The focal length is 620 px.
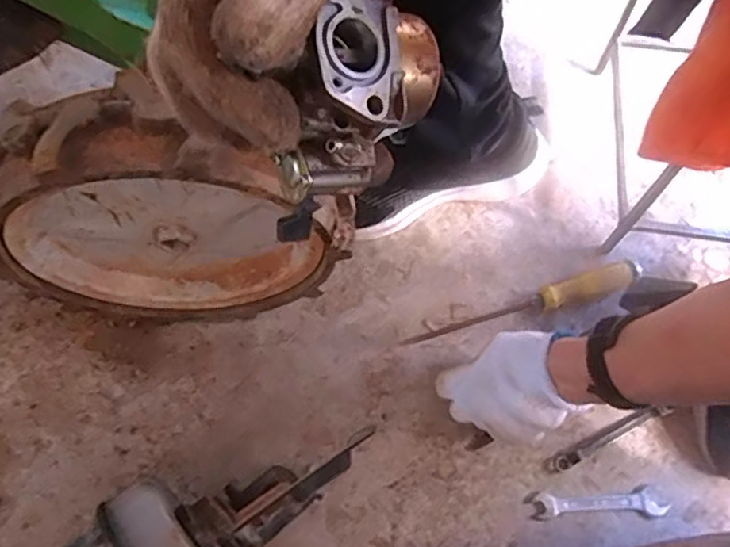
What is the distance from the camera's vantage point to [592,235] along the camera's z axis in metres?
0.721

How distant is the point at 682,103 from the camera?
429 mm

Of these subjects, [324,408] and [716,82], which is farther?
[324,408]

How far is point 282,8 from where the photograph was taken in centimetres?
18.9

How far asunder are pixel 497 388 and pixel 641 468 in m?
0.192

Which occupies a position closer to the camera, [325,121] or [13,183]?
[325,121]

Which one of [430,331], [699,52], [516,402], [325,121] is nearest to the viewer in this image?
[325,121]

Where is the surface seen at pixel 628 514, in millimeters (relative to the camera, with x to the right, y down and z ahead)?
(254, 232, 595)

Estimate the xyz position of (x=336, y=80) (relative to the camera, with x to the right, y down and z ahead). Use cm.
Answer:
(-1.0, -6.9, 22.2)

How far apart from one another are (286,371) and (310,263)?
0.138 metres

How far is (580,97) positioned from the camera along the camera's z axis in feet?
2.685

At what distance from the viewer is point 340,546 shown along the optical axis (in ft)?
1.937

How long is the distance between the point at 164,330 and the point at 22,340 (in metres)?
0.152

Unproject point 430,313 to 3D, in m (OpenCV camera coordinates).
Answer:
(0.072, 0.044, 0.682)

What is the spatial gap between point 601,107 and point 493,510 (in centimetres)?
52.6

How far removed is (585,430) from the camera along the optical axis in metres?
0.630

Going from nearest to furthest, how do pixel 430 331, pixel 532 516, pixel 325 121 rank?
pixel 325 121 → pixel 532 516 → pixel 430 331

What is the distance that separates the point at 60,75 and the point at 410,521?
0.702 metres

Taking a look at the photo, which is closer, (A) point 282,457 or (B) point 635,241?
(A) point 282,457

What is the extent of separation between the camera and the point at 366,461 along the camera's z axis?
62.2cm

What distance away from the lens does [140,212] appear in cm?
50.6

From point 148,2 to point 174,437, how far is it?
0.420 meters

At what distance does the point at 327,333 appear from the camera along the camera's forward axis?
26.45 inches
